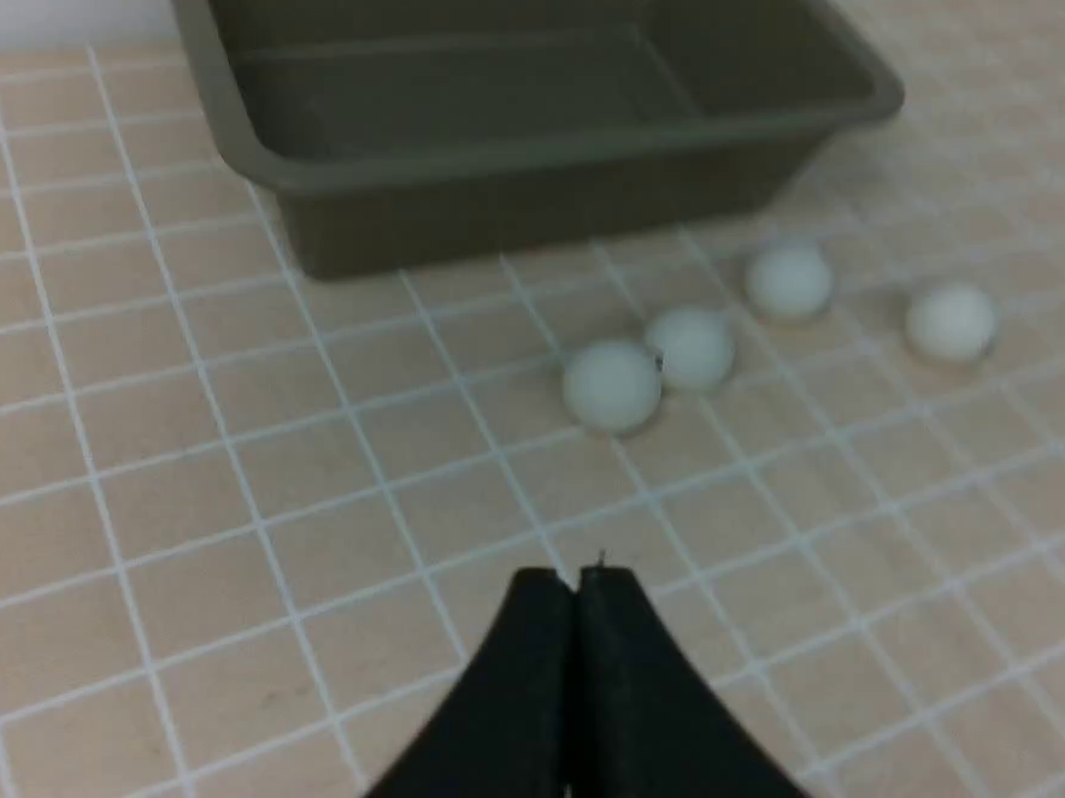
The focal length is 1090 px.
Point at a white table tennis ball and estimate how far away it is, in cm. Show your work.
Location: (687, 336)
Edges: (675, 308), (711, 389)
Apparent size = sqrt((711 - 675)**2 + (389 - 308)**2) = 89 px
Physical size ~ 3.9 cm
Distance from the camera = focal length * physical size / apparent size = 1090 * 3.9 / 89 = 47.8 cm
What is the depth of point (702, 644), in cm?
40.1
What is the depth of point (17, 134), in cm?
49.4
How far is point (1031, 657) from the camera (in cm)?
42.9
